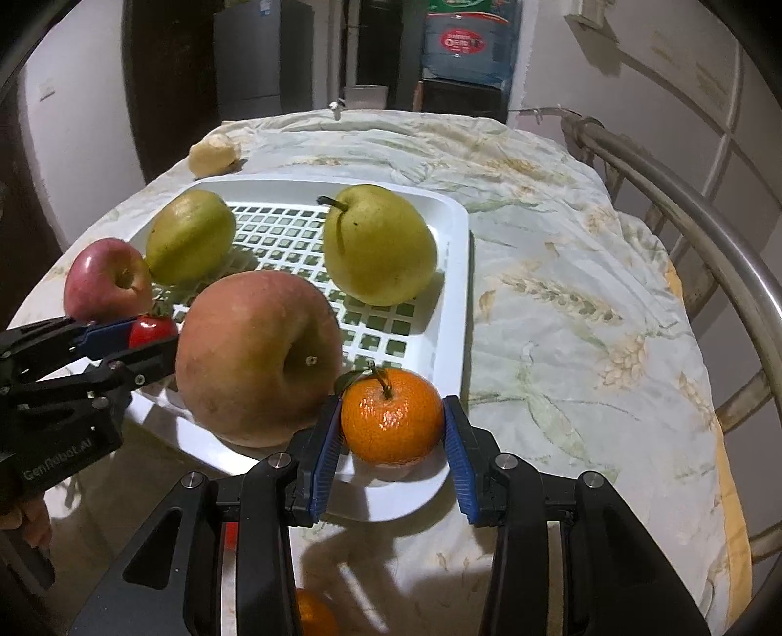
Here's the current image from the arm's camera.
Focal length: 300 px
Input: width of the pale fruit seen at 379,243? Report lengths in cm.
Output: 6.7
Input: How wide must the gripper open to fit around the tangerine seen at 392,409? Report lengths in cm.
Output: 3.7
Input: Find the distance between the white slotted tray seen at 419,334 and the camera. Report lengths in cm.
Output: 18.1
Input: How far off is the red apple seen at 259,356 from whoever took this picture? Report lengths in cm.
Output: 9.2
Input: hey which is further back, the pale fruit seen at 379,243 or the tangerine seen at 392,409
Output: pale fruit
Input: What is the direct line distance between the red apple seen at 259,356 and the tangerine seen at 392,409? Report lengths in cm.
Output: 4.7
